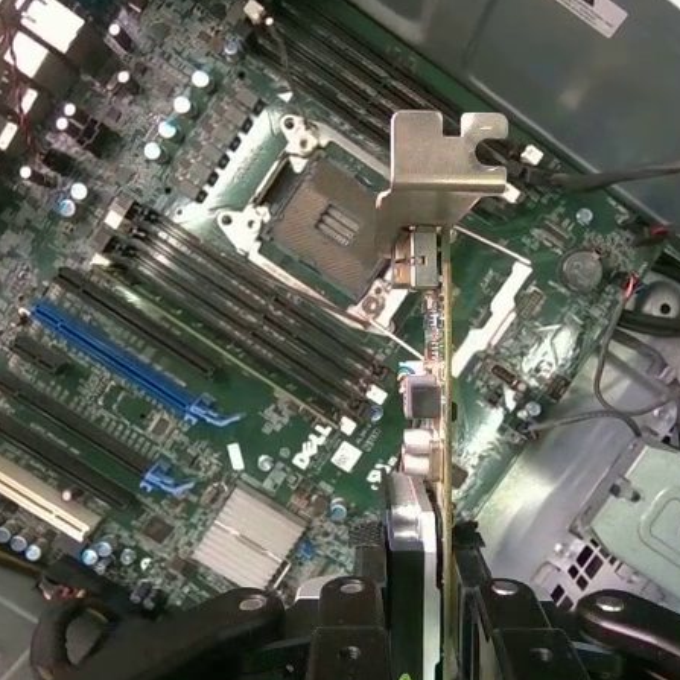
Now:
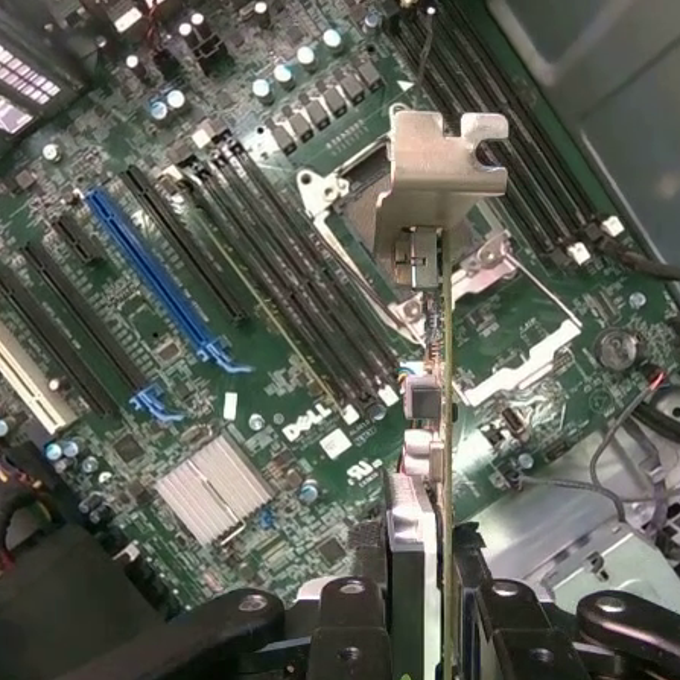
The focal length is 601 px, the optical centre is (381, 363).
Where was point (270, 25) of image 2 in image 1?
[139, 89]
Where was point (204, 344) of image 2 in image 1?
[188, 408]
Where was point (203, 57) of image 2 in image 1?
[88, 142]
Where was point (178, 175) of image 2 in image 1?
[105, 261]
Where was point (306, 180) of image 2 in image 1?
[227, 220]
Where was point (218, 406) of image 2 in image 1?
[225, 461]
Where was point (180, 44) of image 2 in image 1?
[63, 139]
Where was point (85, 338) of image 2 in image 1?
[80, 442]
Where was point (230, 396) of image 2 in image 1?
[232, 447]
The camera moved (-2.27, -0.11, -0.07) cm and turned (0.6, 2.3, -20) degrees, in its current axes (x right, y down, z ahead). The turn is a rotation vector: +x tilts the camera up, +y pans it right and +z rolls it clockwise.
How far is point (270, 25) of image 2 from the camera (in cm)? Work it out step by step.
In image 1: (139, 89)
Lens distortion: small
With the camera's turn undone = (139, 89) rotated by (-0.6, -2.3, 20) degrees = (221, 22)
Parallax in x = 221 - 270 = -49 px
Pixels from centre = 221 - 381 = -160 px
Depth = (focal length * move right - pixels from centre * move ahead) / parallax = (601 * (-2.27) - (-160) * (-0.07)) / (-49) = (-1364.27 - 11.2) / (-49) = -1375.47 / (-49) = 28.1 cm
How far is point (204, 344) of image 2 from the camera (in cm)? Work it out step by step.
In image 1: (188, 408)
Lens distortion: small
With the camera's turn undone = (188, 408) rotated by (-0.6, -2.3, 20) degrees = (157, 341)
Parallax in x = 157 - 204 = -47 px
Pixels from centre = 157 - 381 = -224 px
Depth = (focal length * move right - pixels from centre * move ahead) / parallax = (601 * (-2.27) - (-224) * (-0.07)) / (-47) = (-1364.27 - 15.68) / (-47) = -1379.95 / (-47) = 29.4 cm
